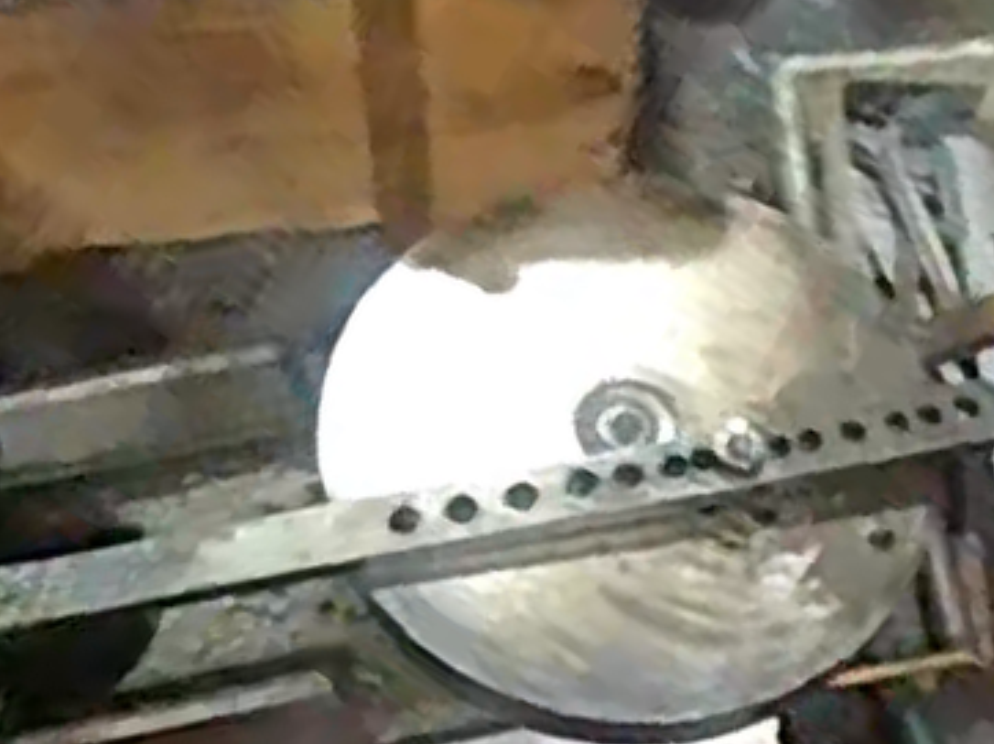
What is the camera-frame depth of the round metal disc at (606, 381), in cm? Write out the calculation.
Edges: (321, 385), (925, 385)
Physical size parallel to the image plane ≈ 19.0 cm
Apparent size = 925 - 321 = 604 px
Focal length ≈ 1710 px
Depth = focal length · physical size / apparent size = 1710 · 19.0 / 604 = 53.8 cm
